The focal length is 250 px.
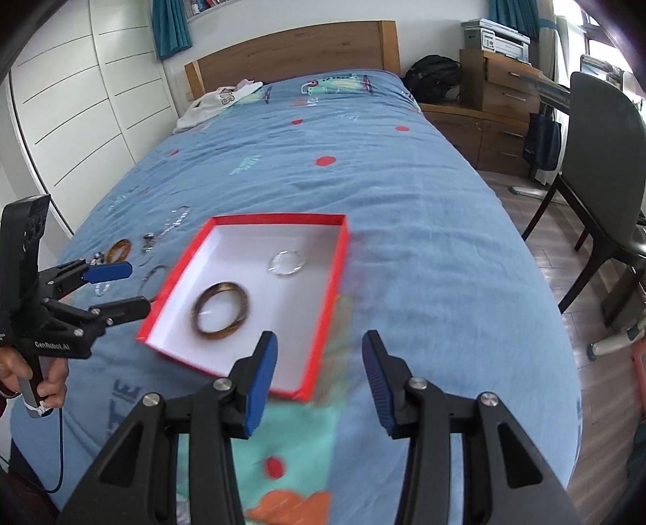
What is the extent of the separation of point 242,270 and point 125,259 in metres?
0.30

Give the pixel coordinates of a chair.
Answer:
[602, 169]

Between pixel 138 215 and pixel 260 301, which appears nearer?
pixel 260 301

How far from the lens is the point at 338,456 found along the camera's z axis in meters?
0.15

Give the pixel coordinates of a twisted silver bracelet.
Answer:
(287, 263)

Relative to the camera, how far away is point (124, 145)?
112.1 centimetres

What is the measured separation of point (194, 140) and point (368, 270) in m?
1.03

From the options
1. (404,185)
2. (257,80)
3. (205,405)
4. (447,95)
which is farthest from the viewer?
(257,80)

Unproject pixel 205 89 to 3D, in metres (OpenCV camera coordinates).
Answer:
(-0.885, -1.425, 1.388)

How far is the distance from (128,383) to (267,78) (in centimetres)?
187.0

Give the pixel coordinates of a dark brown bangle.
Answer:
(221, 312)

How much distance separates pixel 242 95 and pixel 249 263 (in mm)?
1376

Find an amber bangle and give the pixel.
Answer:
[120,248]

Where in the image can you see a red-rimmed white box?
(323, 290)

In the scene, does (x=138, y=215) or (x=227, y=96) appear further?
(x=227, y=96)

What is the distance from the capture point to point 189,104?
1555 millimetres

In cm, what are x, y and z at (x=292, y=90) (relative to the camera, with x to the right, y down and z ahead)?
(-14.5, -99.7, 108.9)

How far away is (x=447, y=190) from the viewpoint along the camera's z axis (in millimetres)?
356

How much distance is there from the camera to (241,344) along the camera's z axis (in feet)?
0.79

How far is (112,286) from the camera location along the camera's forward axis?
1.123 ft

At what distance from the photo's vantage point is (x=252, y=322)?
25.6 cm

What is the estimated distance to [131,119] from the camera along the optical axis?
111.3cm
